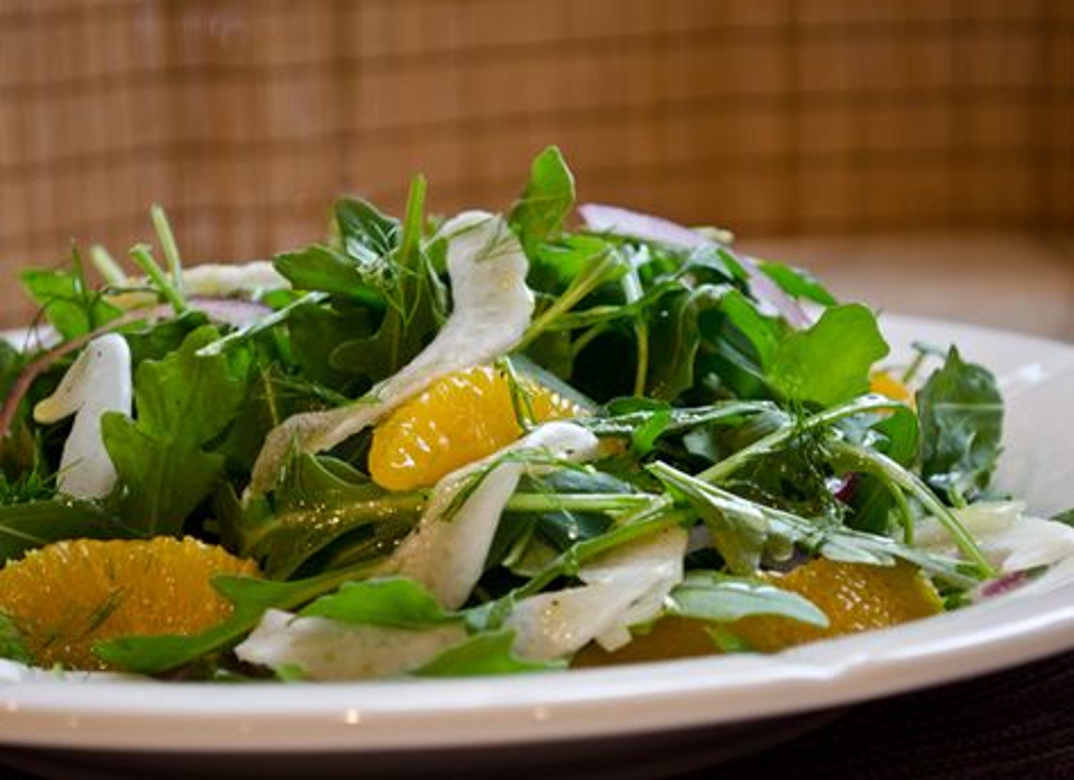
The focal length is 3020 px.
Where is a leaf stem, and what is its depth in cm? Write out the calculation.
Position in the image: (794, 431)
Edges: (699, 477), (887, 397)
Apparent size = √((887 − 699)² + (477 − 397)²) = 204 px
True size ≈ 4.0 cm
Distance = focal length × true size ÷ apparent size = 3020 × 4.0 ÷ 204 = 59.2 cm
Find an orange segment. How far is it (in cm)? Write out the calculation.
Position in the image: (769, 636)
Edges: (574, 663), (932, 586)
Apparent size = √((932 − 574)² + (663 − 586)²) = 366 px
True size ≈ 6.9 cm
Distance = focal length × true size ÷ apparent size = 3020 × 6.9 ÷ 366 = 56.9 cm
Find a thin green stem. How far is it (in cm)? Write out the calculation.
Position in the image: (585, 552)
Edges: (472, 620), (689, 511)
Apparent size = √((689 − 472)² + (620 − 511)²) = 243 px
True size ≈ 4.5 cm
Distance = focal length × true size ÷ apparent size = 3020 × 4.5 ÷ 243 = 55.9 cm
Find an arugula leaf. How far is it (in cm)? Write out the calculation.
Position in the image: (800, 531)
Edges: (649, 468), (977, 581)
Apparent size = √((977 − 649)² + (581 − 468)²) = 347 px
True size ≈ 6.6 cm
Distance = focal length × true size ÷ apparent size = 3020 × 6.6 ÷ 347 = 57.4 cm
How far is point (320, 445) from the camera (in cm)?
60.9
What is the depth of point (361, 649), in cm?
54.1
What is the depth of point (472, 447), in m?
0.59
